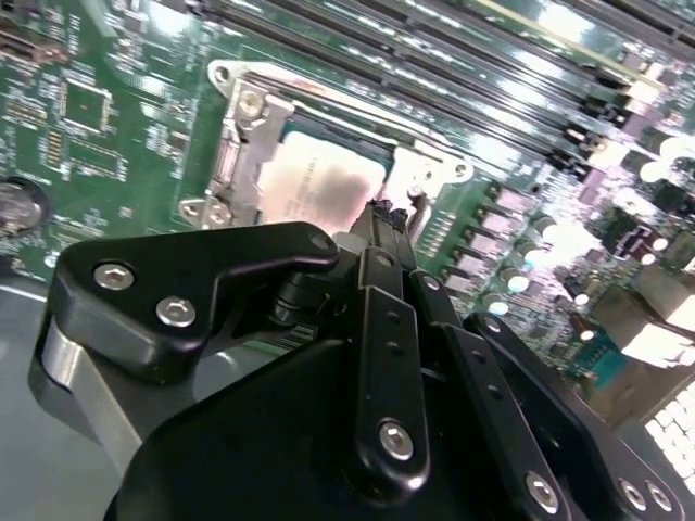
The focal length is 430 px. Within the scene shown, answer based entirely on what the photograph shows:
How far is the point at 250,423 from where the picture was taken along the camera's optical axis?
6.4cm

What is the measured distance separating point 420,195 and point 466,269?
0.039 m

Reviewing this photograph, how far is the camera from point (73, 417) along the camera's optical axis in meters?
0.078

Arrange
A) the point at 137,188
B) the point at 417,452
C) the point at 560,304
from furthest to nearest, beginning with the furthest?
the point at 560,304
the point at 137,188
the point at 417,452

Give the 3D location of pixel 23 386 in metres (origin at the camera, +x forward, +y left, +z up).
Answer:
(0.160, 0.122, -0.049)

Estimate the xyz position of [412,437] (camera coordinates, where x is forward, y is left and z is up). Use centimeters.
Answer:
(6.5, -1.0, -2.7)

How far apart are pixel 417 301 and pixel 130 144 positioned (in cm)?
12.6

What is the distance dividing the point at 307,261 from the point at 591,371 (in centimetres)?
17.9

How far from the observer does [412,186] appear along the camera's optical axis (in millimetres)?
165

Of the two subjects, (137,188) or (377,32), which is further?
(137,188)

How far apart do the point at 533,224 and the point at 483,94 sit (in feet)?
0.193

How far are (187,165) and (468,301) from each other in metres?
0.134

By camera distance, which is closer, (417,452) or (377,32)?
(417,452)

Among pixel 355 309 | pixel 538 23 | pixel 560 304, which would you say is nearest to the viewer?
pixel 355 309

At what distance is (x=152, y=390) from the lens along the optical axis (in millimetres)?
70

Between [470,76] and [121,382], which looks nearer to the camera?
[121,382]

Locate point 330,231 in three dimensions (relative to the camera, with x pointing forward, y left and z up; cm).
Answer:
(17.2, 0.6, 1.1)

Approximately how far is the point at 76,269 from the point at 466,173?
0.137 meters

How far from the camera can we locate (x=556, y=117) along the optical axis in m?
0.153

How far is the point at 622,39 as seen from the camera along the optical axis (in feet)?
0.465

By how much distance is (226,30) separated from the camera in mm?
143

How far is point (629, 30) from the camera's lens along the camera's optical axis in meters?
0.140

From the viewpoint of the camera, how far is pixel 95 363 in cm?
6.9
